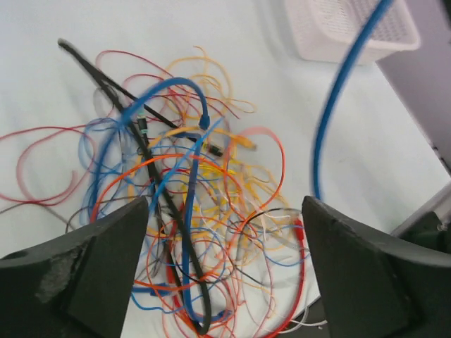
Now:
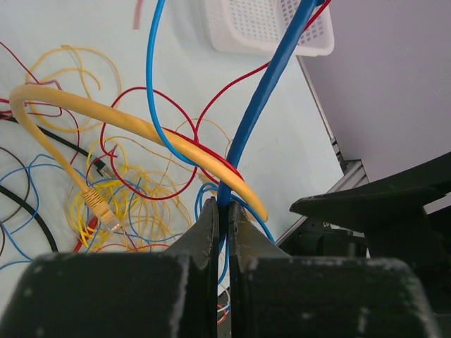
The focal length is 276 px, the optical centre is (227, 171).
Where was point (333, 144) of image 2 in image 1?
[434, 149]
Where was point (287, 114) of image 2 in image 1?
[376, 115]
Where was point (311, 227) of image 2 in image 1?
[424, 229]
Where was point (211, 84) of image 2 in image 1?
[300, 86]
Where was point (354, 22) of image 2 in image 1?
[439, 20]
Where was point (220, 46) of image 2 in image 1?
[306, 54]
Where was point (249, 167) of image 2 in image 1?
[344, 161]
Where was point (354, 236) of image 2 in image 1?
out of view
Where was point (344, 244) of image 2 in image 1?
out of view
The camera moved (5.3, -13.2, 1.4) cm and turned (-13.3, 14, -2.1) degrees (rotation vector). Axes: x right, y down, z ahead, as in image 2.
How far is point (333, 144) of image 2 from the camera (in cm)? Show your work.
Match in image 1: (434, 149)
Lens distortion: small
With the camera's turn undone = (434, 149) rotated by (13.3, -14, 2.1) degrees = (351, 95)
Disparity in y = 95 - 144 = -49 px
Pixels from centre = 95 - 171 = -76 px
Depth = (focal length * move down - pixels from centre * move ahead) / disparity = (276 * (-13.2) - (-76) * 1.4) / (-49) = (-3643.2 - (-106.4)) / (-49) = -3536.8 / (-49) = 72.2 cm
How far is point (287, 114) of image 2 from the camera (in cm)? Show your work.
Match in image 1: (376, 115)
Lens distortion: small
With the camera's turn undone = (376, 115) rotated by (13.3, -14, 2.1) degrees = (308, 57)
Disparity in y = 57 - 114 = -57 px
Pixels from centre = 57 - 171 = -114 px
Depth = (focal length * move down - pixels from centre * move ahead) / disparity = (276 * (-13.2) - (-114) * 1.4) / (-57) = (-3643.2 - (-159.6)) / (-57) = -3483.6 / (-57) = 61.1 cm
